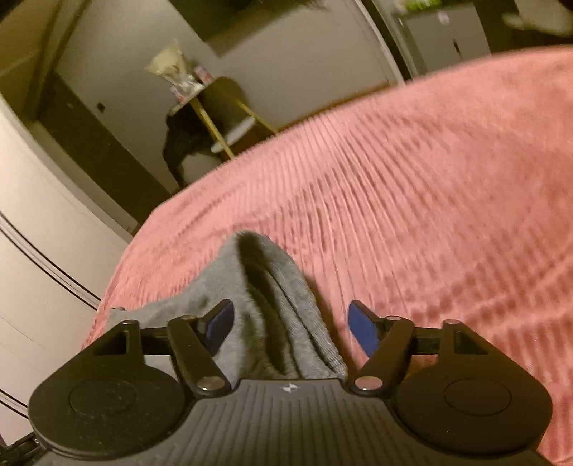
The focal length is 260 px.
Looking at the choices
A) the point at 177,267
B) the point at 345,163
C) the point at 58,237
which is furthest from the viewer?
the point at 58,237

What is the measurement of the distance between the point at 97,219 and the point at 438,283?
1828 millimetres

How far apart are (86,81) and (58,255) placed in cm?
195.2

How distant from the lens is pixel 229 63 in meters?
1.649

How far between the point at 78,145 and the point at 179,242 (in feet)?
10.609

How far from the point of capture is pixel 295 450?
3.8 cm

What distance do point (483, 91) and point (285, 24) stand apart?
1645mm

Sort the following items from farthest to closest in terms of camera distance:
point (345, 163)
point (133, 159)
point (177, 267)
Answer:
point (133, 159), point (177, 267), point (345, 163)

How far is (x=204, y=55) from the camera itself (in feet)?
5.256

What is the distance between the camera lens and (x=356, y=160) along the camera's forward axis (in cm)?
35.4

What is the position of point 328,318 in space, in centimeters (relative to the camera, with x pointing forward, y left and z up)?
(23.0, -3.6, -7.0)

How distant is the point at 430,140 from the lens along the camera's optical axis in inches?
11.50

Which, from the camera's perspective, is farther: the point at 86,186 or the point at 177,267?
the point at 86,186

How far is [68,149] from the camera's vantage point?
246.7 centimetres

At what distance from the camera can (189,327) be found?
8.6cm

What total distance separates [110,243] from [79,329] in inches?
23.50

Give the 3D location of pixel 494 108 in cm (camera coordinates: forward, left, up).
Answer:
(25.6, -28.7, 18.4)

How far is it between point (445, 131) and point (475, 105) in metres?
0.087

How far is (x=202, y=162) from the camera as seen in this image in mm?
1962

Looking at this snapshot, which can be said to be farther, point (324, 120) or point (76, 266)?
point (76, 266)

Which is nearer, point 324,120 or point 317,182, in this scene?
point 317,182

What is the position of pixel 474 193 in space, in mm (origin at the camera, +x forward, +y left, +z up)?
(213, -183, 45)

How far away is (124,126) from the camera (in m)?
2.229
